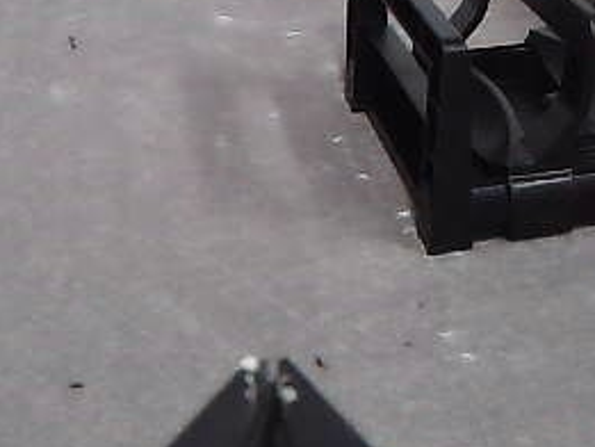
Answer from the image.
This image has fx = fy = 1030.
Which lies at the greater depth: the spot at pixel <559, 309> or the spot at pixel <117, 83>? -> The spot at pixel <117, 83>
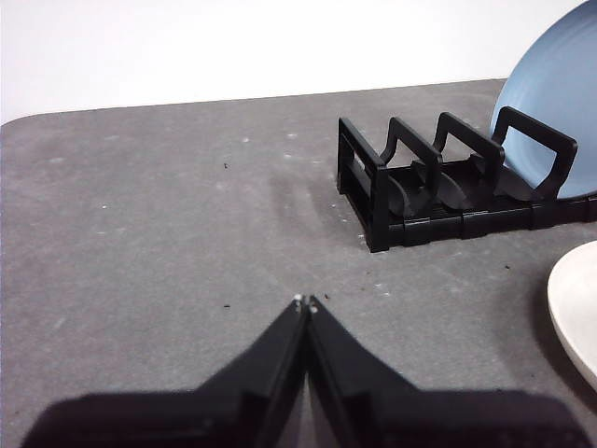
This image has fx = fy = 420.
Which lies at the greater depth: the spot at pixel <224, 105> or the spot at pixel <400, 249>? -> The spot at pixel <224, 105>
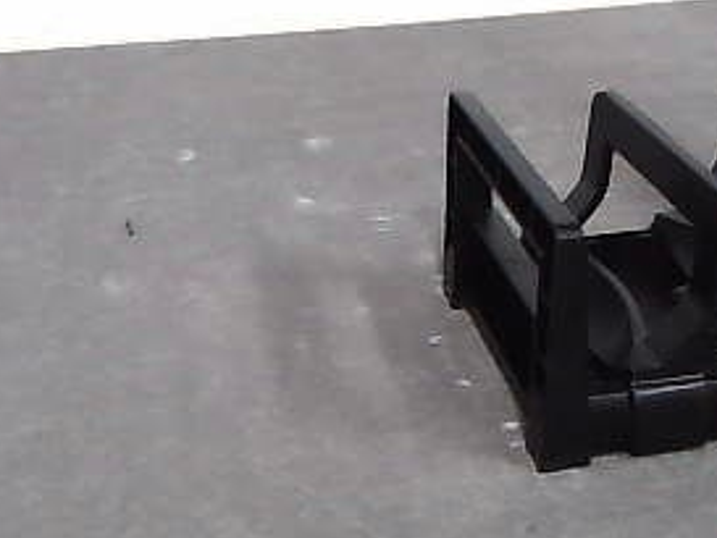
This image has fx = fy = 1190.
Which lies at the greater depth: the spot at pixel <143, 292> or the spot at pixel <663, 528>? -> The spot at pixel <143, 292>
